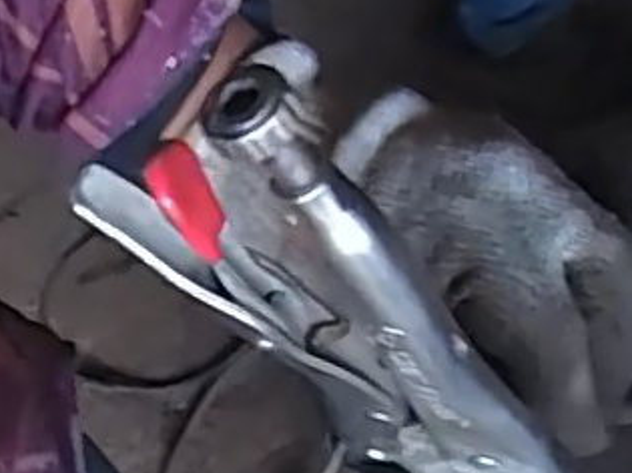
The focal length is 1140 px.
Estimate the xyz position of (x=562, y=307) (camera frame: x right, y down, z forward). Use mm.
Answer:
(69, 20, 316)

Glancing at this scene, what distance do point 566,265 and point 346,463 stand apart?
907 millimetres

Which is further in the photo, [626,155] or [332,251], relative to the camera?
[626,155]

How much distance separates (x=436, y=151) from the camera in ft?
1.07

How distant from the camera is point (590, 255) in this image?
0.33 m

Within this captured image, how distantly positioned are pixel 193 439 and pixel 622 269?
1033 mm

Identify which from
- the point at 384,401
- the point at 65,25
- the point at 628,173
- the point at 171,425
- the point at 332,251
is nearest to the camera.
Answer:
the point at 332,251

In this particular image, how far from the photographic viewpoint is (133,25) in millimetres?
324

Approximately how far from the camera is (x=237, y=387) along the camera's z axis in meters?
1.32

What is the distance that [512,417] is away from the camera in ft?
0.88

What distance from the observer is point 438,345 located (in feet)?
0.78

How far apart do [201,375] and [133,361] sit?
12.6 centimetres

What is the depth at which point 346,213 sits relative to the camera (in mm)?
200

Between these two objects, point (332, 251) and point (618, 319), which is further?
point (618, 319)

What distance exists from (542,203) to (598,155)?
0.169 ft

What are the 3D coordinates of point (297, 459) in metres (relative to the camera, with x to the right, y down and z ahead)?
(-0.020, 0.242, 1.234)

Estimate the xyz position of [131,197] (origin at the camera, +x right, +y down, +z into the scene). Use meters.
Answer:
(-0.034, -0.007, 0.219)

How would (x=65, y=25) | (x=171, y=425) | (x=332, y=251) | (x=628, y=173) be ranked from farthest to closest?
(x=171, y=425), (x=628, y=173), (x=65, y=25), (x=332, y=251)

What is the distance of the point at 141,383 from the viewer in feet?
4.37

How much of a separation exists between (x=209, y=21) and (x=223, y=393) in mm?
1021

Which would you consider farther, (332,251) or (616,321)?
(616,321)

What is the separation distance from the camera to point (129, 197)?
0.719 ft
